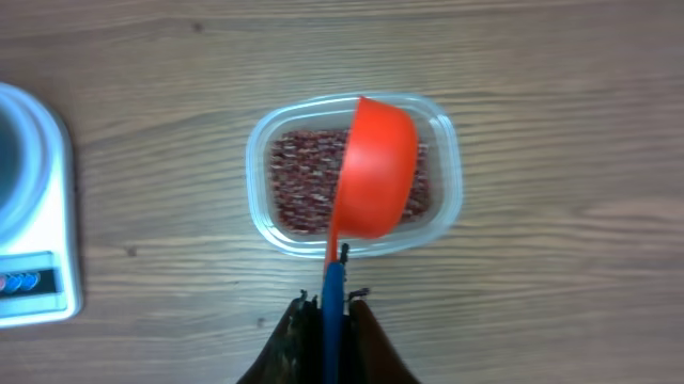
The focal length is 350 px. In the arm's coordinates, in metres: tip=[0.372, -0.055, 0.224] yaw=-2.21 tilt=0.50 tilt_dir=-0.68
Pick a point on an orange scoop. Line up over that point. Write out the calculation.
Orange scoop: at (381, 175)
Going straight down, the gripper lands at: (338, 317)
Offset right in the picture ≈ 0.016 m
Offset up in the picture ≈ 0.043 m
Picture right, in the arm's axes = (cos(yaw), sin(yaw)) = (cos(-2.21), sin(-2.21)) = (-0.597, -0.803)
Picture up, in the arm's axes = (-sin(yaw), cos(yaw)) = (0.803, -0.597)
Move = offset right × picture right + offset up × picture up = 0.016 × (-0.597, -0.803) + 0.043 × (0.803, -0.597) = (0.025, -0.039) m
New position = tip + move = (0.372, -0.055) + (0.025, -0.039) = (0.397, -0.094) m
Distance to move = √(0.025² + (-0.039)²) = 0.046 m
Lined up already (within 0.02 m)? 0.046 ≥ 0.02, so no
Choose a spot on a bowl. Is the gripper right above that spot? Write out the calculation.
Bowl: at (324, 112)
Going straight down, the gripper lands at: (338, 317)
Offset right in the picture ≈ -0.008 m
Offset up in the picture ≈ 0.108 m
Picture right, in the arm's axes = (cos(yaw), sin(yaw)) = (cos(-2.21), sin(-2.21)) = (-0.597, -0.803)
Picture up, in the arm's axes = (-sin(yaw), cos(yaw)) = (0.803, -0.597)
Move = offset right × picture right + offset up × picture up = -0.008 × (-0.597, -0.803) + 0.108 × (0.803, -0.597) = (0.092, -0.058) m
New position = tip + move = (0.372, -0.055) + (0.092, -0.058) = (0.464, -0.113) m
Distance to move = √(0.092² + (-0.058)²) = 0.109 m
Lined up (within 0.02 m)? 0.109 ≥ 0.02, so no
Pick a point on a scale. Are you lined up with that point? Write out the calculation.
Scale: at (39, 262)
Going straight down, the gripper lands at: (338, 317)
Offset right in the picture ≈ -0.262 m
Offset up in the picture ≈ -0.016 m (measured parallel to the ground, though from here the point appears above the landing spot)
Picture right, in the arm's axes = (cos(yaw), sin(yaw)) = (cos(-2.21), sin(-2.21)) = (-0.597, -0.803)
Picture up, in the arm's axes = (-sin(yaw), cos(yaw)) = (0.803, -0.597)
Move = offset right × picture right + offset up × picture up = -0.262 × (-0.597, -0.803) + (-0.016) × (0.803, -0.597) = (0.144, 0.220) m
New position = tip + move = (0.372, -0.055) + (0.144, 0.220) = (0.516, 0.165) m
Distance to move = √(0.144² + 0.220²) = 0.263 m
Lined up (within 0.02 m)? 0.263 ≥ 0.02, so no
